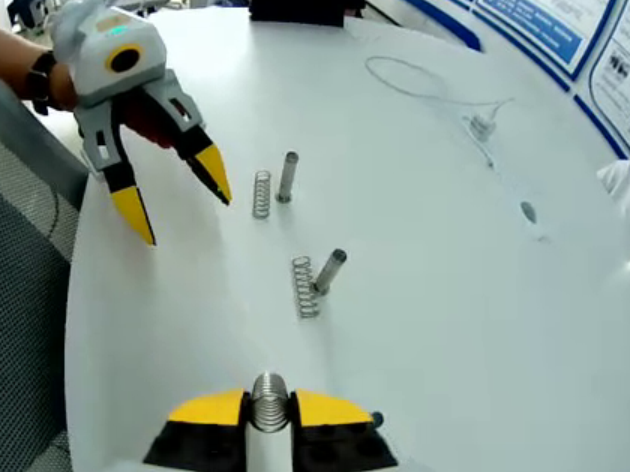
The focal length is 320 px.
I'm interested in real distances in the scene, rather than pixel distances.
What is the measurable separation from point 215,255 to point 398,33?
2.673ft

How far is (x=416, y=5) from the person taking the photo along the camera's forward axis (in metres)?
2.559

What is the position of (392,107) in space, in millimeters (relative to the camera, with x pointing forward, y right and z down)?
(469, 129, -205)

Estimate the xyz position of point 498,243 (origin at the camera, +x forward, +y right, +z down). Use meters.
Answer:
(0.359, 0.238, 0.008)

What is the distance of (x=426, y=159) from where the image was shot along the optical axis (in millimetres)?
410

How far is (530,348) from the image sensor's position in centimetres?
28.7

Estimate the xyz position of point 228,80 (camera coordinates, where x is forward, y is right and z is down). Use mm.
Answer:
(420, -122, -235)

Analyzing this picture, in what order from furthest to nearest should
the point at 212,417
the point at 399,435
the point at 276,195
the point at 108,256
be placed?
the point at 276,195 → the point at 108,256 → the point at 399,435 → the point at 212,417

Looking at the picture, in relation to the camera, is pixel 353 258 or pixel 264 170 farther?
pixel 264 170

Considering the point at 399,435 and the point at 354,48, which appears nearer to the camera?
the point at 399,435

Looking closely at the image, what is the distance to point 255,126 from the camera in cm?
36.9

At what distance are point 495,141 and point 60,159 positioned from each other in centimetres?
66.6

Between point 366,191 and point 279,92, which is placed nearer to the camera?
point 366,191

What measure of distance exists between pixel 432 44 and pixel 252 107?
69.6cm

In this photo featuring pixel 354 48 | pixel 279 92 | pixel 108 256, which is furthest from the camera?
pixel 354 48

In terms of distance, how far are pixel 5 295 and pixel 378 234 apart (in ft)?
1.155

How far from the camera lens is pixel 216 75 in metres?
0.424

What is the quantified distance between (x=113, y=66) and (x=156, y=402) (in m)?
0.245

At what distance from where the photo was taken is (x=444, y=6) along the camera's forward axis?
2.262 m

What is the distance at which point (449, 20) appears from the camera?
7.401ft

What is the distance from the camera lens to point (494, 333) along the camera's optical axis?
11.28 inches

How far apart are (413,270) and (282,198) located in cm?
14.8

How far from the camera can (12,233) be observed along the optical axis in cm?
18.6
